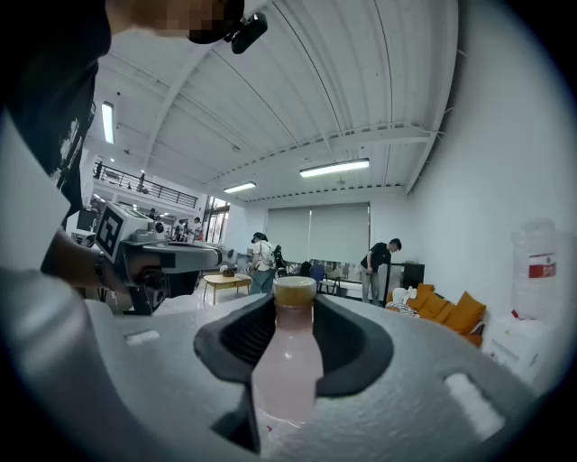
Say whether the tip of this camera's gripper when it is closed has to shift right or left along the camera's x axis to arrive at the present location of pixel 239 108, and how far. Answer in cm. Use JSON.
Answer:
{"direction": "left", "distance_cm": 71.4}

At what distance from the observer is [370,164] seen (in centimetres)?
250.0

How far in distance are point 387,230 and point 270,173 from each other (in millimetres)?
3465

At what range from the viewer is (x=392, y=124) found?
1429mm

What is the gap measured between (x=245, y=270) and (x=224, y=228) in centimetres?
208.3

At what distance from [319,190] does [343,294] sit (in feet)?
10.338

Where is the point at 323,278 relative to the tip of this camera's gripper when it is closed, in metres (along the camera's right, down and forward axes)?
(1.003, 1.413, 3.648)

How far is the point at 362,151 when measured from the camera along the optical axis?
2.150m

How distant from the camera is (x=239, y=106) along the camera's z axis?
1.518 meters

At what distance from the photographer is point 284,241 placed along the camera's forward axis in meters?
4.995

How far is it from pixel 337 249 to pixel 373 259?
140.9 centimetres

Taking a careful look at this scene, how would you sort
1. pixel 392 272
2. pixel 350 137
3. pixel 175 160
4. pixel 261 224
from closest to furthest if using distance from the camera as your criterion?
pixel 350 137 → pixel 392 272 → pixel 175 160 → pixel 261 224

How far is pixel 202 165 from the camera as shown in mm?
3136

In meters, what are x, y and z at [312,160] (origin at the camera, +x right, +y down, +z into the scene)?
(0.480, -1.379, 2.592)

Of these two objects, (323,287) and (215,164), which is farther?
(323,287)

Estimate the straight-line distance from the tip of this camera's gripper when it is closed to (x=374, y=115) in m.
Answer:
2.377

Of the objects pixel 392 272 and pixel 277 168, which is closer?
pixel 392 272

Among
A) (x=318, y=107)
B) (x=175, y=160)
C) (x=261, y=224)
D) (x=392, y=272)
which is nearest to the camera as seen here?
(x=318, y=107)

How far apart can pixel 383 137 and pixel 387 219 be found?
7.725 ft

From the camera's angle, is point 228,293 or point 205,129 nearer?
point 205,129

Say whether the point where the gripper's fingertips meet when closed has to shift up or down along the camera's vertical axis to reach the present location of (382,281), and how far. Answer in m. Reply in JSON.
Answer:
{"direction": "down", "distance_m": 1.338}

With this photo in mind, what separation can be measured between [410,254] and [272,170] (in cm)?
408.0

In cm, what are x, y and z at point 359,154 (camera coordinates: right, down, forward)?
(135.5, -140.7, 227.3)

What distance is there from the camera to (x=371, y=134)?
165.5 cm

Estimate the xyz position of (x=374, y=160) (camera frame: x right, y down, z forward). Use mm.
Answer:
(1731, -1367, 2325)

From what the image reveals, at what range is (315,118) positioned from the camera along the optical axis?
1598 millimetres

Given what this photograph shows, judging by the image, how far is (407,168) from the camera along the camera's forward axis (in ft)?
7.462
